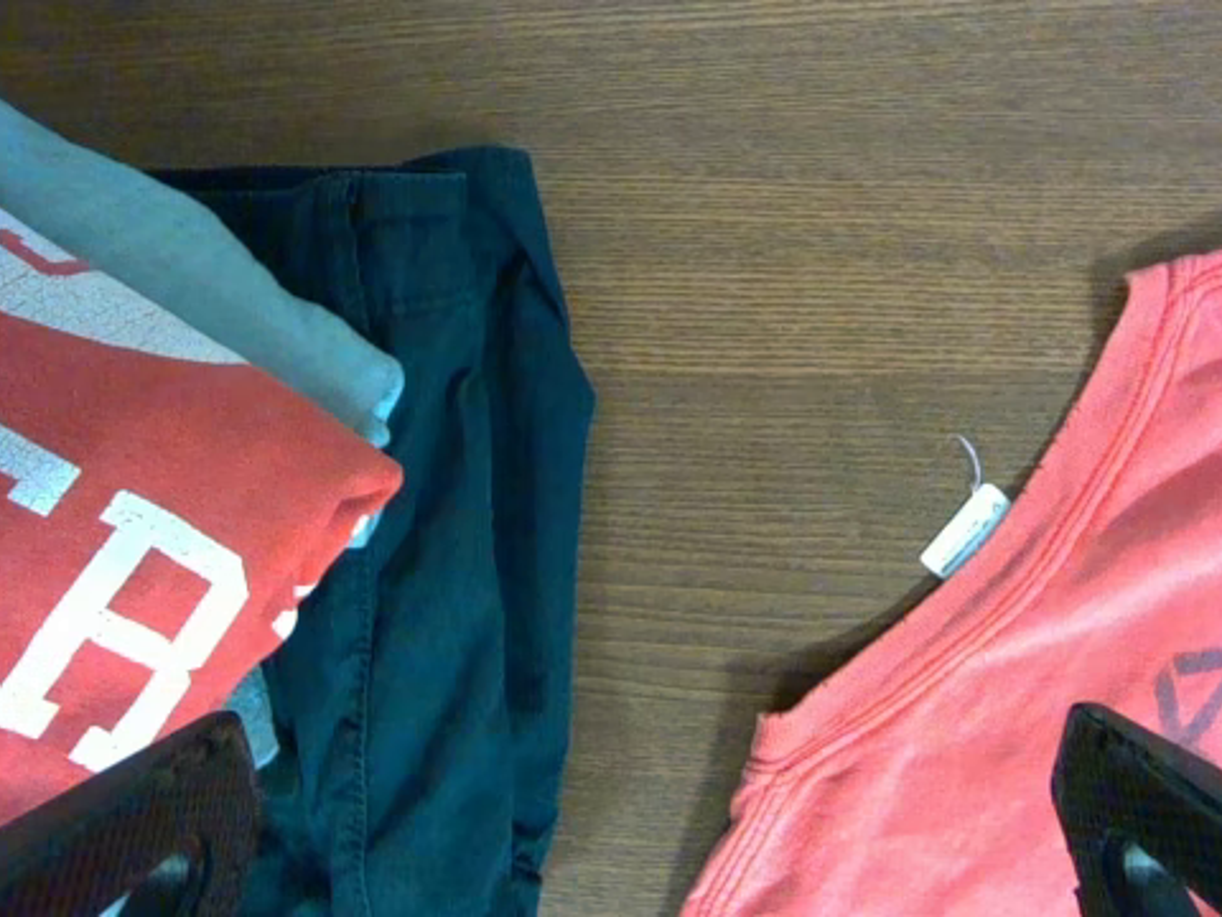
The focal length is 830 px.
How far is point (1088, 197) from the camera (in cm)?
27.0
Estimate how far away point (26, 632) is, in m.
0.164
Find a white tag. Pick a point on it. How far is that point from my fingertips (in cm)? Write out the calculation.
Where the fingertips would meet: at (653, 753), depth ~ 9.5 cm
White tag: at (973, 523), depth ~ 26.2 cm
Ahead = object depth - fingertip depth = 26.2 - 9.5 = 16.7 cm
Right of the fingertips ~ 10.0 cm
Down from the fingertips ~ -1.4 cm
Distance = sqrt(ahead**2 + right**2 + down**2) = sqrt(16.7**2 + 10.0**2 + (-1.4)**2) = 19.5 cm
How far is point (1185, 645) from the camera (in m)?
0.252
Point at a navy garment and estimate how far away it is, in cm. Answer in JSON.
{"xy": [418, 671], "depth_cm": 23.2}
